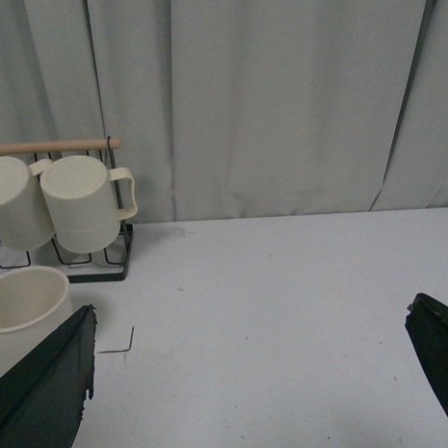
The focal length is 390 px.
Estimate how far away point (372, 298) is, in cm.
49.2
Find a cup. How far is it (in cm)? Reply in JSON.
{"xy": [22, 305], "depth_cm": 41.9}
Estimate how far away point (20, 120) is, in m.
0.53
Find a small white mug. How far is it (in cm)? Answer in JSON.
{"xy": [75, 183], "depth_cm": 43.1}
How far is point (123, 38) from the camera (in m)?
0.47
